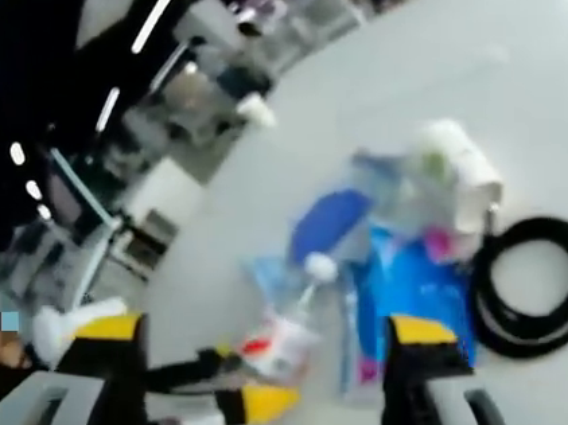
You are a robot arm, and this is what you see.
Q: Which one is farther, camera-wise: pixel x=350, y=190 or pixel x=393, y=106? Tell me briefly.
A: Pixel x=393, y=106 lies farther out.
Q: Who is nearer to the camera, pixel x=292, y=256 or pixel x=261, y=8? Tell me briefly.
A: Pixel x=292, y=256, by the look of it.
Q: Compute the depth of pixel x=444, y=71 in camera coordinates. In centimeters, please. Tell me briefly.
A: It's about 35.5 cm away.
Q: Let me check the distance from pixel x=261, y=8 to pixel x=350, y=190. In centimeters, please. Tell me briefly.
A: Close to 345.2 cm.
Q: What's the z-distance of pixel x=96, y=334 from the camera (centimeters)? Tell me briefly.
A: Estimated at 8.0 cm.
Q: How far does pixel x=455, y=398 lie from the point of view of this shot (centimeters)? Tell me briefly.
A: 5.3 cm or so.
